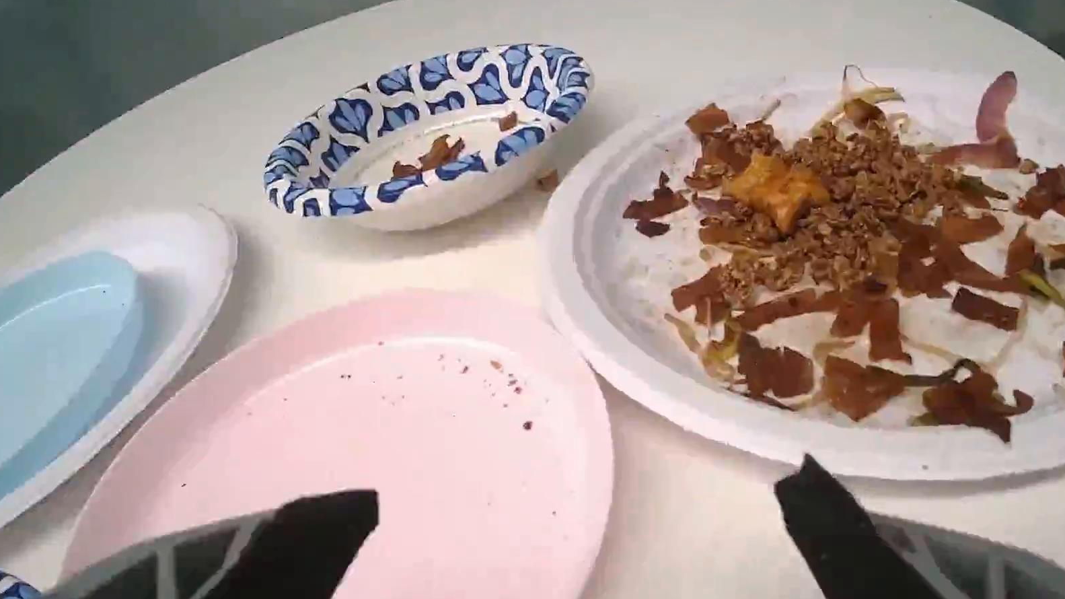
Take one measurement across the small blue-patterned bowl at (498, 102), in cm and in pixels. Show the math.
Physical span ~ 16.5 cm
Edges: (265, 192), (589, 92)
Span in pixels = sqrt((589 - 265)**2 + (192 - 92)**2) = 339 px
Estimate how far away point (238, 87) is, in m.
0.610
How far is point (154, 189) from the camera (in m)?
0.465
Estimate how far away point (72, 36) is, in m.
0.835
